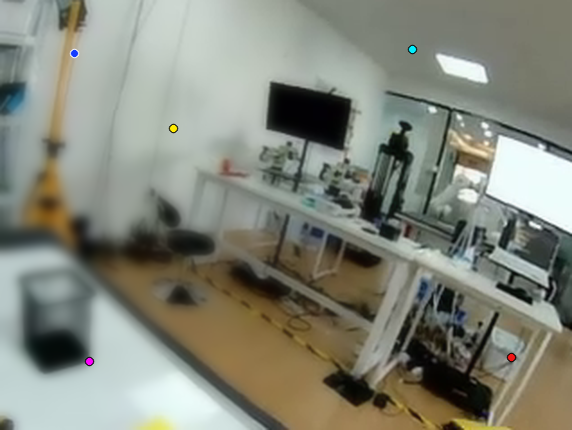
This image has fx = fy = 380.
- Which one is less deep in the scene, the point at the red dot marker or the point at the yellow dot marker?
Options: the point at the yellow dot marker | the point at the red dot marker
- the point at the red dot marker
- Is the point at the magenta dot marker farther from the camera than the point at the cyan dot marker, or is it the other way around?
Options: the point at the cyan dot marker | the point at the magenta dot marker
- the point at the cyan dot marker
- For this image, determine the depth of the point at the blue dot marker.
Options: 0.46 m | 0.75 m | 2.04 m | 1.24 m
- 2.04 m
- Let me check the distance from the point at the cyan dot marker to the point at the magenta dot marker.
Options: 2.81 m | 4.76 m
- 4.76 m
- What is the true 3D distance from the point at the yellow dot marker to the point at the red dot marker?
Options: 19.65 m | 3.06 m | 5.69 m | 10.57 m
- 3.06 m
